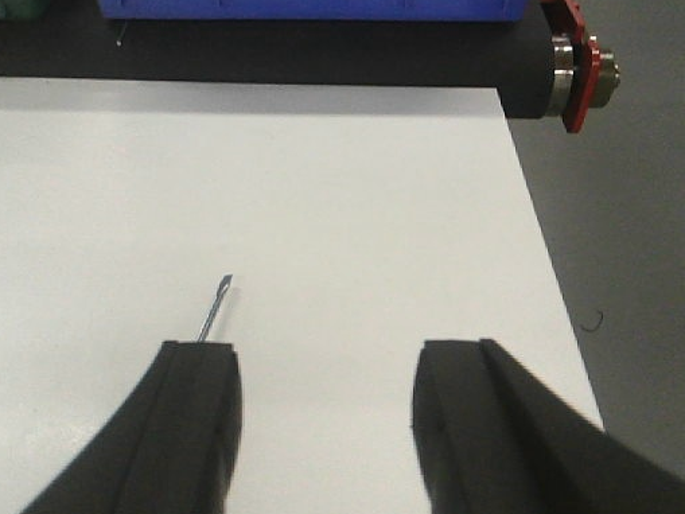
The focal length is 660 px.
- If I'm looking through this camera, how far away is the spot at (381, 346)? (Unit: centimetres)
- 42.9 centimetres
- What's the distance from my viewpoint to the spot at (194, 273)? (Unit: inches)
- 18.7 inches
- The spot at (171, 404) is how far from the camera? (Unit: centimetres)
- 9.5 centimetres
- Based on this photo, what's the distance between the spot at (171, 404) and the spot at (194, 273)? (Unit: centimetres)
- 38.9 centimetres
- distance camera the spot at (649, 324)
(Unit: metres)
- 1.435 metres
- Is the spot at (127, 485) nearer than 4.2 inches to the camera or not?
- Yes
